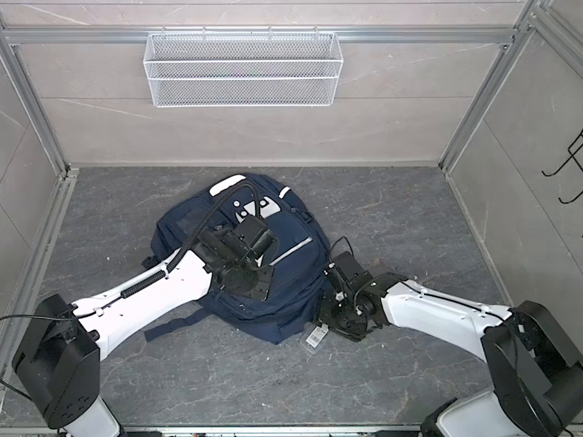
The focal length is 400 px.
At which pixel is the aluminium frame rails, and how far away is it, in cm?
(543, 26), 84.2 cm
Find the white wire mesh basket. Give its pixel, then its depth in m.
(178, 76), 0.956 m
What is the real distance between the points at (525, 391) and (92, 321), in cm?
48.6
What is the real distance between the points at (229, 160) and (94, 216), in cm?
42.9
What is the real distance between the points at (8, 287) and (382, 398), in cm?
90.0
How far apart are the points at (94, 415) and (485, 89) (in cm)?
113.9
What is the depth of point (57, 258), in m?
1.03
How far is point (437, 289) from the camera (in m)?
0.97
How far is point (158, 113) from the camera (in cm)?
113.4
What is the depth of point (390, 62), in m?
1.01
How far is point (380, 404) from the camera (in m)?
0.81
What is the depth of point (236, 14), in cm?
91.3
